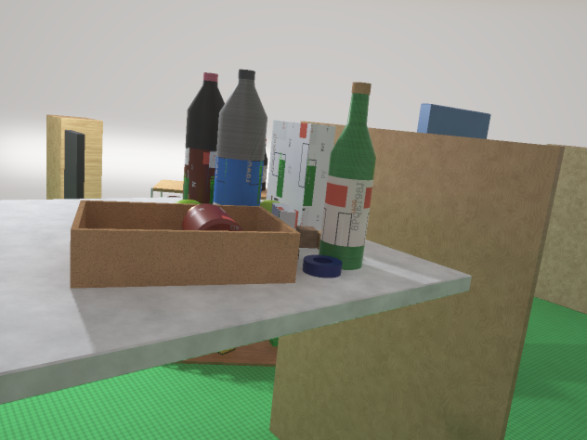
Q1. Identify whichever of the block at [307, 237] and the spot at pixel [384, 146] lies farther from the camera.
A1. the spot at pixel [384, 146]

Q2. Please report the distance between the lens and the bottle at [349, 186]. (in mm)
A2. 775 millimeters

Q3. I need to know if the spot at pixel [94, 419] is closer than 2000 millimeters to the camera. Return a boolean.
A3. true

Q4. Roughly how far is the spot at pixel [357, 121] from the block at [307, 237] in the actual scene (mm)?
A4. 246 millimeters

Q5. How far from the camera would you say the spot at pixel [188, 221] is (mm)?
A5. 757 millimeters

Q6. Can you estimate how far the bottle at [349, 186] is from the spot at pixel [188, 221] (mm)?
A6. 260 millimeters

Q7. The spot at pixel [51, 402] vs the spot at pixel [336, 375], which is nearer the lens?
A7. the spot at pixel [336, 375]

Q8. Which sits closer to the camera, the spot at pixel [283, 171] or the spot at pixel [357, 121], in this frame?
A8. the spot at pixel [357, 121]

